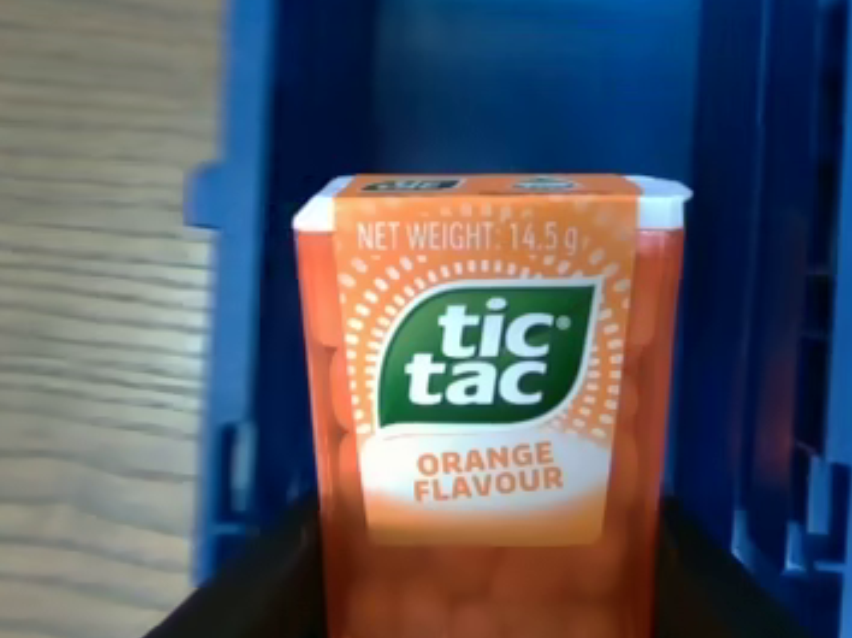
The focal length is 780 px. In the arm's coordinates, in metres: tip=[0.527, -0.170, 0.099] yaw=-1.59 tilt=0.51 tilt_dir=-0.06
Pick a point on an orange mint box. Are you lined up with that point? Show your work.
Orange mint box: at (492, 417)
Where the gripper would land: (478, 539)
Gap right in the picture: about 0.001 m
Gap up in the picture: about 0.018 m
Picture right, in the arm's axes = (cos(yaw), sin(yaw)) = (cos(-1.59), sin(-1.59)) = (-0.019, -1.000)
Picture up, in the arm's axes = (-sin(yaw), cos(yaw)) = (1.000, -0.019)
Move = gap right * picture right + gap up * picture up = 0.001 * (-0.019, -1.000) + 0.018 * (1.000, -0.019) = (0.018, -0.001) m
Target = tip + move = (0.527, -0.170) + (0.018, -0.001) = (0.545, -0.171) m
Length of the move = sqrt(0.018^2 + (-0.001)^2) = 0.018 m
Lined up (within 0.02 m)? 0.018 < 0.02, so yes
